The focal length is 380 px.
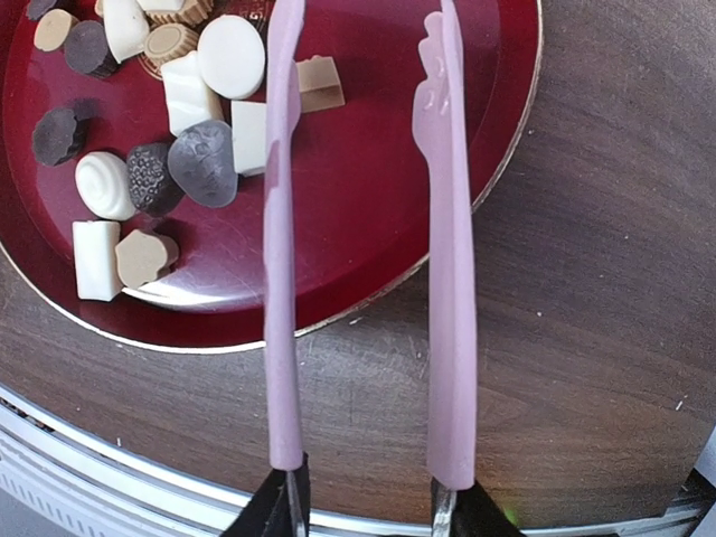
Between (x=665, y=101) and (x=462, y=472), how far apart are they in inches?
8.48

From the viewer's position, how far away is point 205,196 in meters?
0.139

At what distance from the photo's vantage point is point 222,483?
0.607ft

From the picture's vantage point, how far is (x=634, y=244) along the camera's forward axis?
0.164m

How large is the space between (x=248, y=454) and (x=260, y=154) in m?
0.153

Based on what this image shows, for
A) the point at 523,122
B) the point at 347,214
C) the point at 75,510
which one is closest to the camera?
the point at 523,122

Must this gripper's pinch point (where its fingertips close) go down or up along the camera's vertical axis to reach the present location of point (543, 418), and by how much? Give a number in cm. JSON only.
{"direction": "down", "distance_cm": 2.9}

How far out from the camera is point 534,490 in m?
0.189

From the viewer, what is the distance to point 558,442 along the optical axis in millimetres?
183

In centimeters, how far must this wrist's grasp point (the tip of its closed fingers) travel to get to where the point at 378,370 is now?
8.1

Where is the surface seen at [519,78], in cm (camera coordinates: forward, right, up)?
(13.1, 6.3, 7.5)

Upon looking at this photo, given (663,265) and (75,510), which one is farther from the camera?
(75,510)

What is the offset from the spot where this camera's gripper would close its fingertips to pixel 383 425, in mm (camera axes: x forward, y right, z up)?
(86, 8, -25)

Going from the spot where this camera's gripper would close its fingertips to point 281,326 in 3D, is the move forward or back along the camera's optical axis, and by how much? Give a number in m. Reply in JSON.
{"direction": "back", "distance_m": 0.025}

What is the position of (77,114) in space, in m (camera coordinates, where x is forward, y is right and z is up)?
(0.145, -0.146, 0.077)

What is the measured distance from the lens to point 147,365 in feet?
0.563

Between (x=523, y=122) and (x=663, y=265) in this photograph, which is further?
(x=663, y=265)

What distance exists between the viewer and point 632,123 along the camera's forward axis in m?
0.153

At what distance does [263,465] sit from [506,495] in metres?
0.144

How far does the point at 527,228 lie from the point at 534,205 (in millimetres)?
11

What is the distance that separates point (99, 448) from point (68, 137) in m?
0.185

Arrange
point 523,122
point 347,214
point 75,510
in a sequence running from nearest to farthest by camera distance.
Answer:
point 523,122
point 347,214
point 75,510

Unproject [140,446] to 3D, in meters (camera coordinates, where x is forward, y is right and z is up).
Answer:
(0.181, -0.132, -0.108)

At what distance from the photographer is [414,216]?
0.158 m

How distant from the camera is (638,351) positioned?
6.87 inches

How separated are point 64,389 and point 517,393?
26.4cm

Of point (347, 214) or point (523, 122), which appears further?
point (347, 214)
